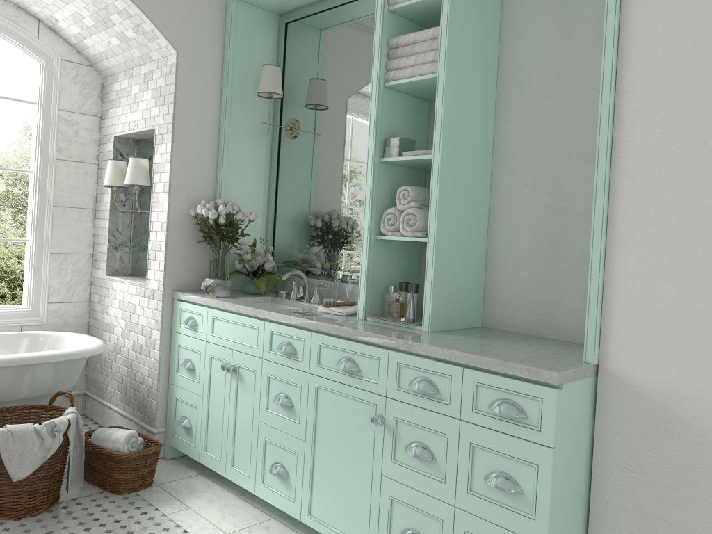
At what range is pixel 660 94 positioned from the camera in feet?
7.43

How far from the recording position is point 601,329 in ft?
7.83

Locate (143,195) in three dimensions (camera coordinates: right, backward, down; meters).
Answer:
(-1.65, -4.80, -0.35)

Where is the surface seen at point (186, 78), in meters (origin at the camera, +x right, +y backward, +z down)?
(-1.15, -4.19, -1.11)

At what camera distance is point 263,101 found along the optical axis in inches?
180

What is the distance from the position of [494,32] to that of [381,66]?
0.62 metres

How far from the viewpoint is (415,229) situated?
311cm

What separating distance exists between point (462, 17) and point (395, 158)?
766 millimetres

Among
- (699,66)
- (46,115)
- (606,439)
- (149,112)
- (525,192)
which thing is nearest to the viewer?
(699,66)

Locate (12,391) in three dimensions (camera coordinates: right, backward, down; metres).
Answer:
(-2.06, -3.69, 0.90)

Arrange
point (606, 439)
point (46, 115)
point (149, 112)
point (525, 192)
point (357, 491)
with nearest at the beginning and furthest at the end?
point (606, 439) < point (357, 491) < point (525, 192) < point (149, 112) < point (46, 115)

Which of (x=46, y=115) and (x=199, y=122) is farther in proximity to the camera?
(x=46, y=115)

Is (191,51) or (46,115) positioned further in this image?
(46,115)

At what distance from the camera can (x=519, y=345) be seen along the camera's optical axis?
274 centimetres

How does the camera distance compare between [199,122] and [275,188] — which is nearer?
[199,122]

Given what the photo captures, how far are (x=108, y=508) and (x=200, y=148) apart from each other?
91.1 inches

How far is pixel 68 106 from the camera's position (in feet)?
15.8

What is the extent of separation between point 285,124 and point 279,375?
2.01 m

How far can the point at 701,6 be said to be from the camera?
2.18 m

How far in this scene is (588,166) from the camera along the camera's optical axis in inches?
114

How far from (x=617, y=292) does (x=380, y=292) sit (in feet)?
4.38

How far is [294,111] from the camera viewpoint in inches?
176

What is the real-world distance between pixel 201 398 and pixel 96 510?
2.72 ft
